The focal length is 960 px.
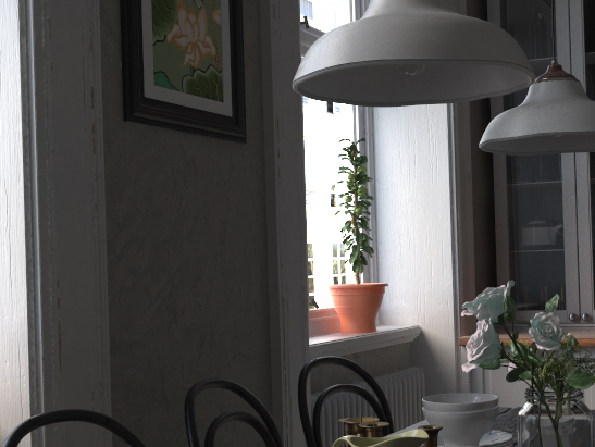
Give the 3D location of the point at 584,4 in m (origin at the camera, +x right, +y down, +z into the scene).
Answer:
(1.34, -1.02, 4.42)

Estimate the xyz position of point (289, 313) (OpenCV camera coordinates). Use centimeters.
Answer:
(-2, 27, 293)

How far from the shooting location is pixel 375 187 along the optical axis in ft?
14.5

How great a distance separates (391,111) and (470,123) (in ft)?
1.37

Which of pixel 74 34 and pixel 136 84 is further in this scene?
pixel 136 84

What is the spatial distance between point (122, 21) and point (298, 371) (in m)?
1.18

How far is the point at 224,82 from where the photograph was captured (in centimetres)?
272

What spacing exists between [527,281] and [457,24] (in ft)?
10.9

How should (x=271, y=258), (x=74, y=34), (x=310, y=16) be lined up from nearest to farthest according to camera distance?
(x=74, y=34)
(x=271, y=258)
(x=310, y=16)

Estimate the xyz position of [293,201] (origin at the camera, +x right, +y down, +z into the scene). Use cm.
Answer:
(-1, -7, 298)

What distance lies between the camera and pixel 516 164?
4.56 m

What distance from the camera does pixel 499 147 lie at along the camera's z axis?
2.42 metres

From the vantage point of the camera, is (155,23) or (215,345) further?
(215,345)

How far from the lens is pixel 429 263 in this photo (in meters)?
4.29

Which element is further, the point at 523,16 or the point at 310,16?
the point at 310,16

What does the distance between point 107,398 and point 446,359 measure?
91.3 inches

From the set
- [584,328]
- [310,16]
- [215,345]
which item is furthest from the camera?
[310,16]

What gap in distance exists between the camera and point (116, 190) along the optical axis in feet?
7.60

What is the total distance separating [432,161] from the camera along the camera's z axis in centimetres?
430

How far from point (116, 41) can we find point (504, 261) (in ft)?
8.86

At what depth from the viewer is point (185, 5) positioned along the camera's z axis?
2.58 metres

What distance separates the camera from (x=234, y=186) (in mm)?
2752

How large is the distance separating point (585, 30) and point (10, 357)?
3.26 m
